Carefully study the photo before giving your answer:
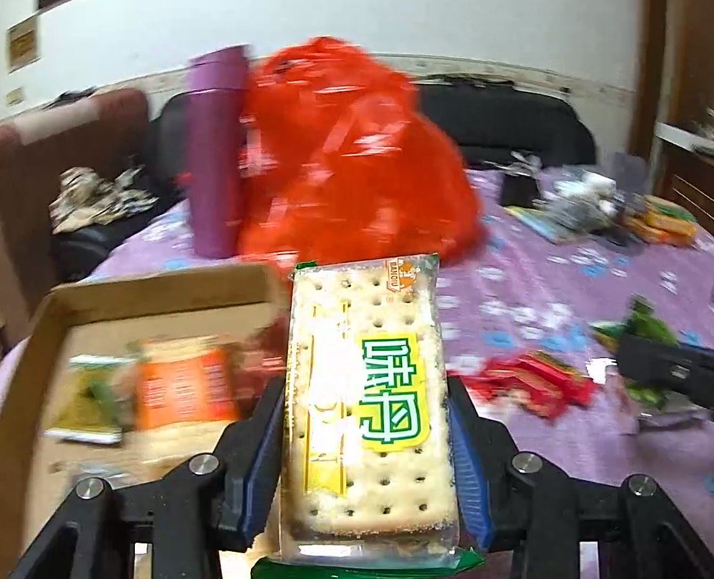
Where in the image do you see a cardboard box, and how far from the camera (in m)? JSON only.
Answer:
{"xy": [43, 319], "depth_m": 0.251}

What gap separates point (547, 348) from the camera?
0.967ft

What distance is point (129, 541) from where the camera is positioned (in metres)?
0.065

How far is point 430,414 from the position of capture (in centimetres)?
10.4

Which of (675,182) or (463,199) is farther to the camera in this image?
(675,182)

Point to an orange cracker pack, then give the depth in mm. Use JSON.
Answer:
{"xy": [183, 387], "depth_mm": 219}

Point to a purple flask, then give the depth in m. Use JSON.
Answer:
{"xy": [215, 151], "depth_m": 0.366}

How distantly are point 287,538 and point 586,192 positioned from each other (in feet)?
1.834

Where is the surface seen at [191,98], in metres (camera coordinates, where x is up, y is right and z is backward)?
(0.189, -0.166, -0.341)

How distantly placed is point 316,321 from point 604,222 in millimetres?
510

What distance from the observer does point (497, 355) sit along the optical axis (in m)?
0.289

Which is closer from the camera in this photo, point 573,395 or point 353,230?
point 573,395

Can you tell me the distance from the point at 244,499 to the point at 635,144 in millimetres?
1874

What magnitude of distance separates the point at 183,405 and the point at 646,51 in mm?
1904

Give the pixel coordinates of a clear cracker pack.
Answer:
(368, 397)

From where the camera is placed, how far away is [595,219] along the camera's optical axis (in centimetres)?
47.1

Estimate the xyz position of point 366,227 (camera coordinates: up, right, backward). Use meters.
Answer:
(0.054, 0.008, -0.348)

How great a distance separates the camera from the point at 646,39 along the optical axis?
42.58 inches

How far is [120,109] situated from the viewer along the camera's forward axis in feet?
4.385

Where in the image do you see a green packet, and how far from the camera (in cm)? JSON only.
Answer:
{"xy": [92, 397], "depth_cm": 20.0}

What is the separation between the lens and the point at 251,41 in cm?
145.3

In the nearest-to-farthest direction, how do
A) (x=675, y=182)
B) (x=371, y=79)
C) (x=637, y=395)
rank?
(x=637, y=395) → (x=371, y=79) → (x=675, y=182)
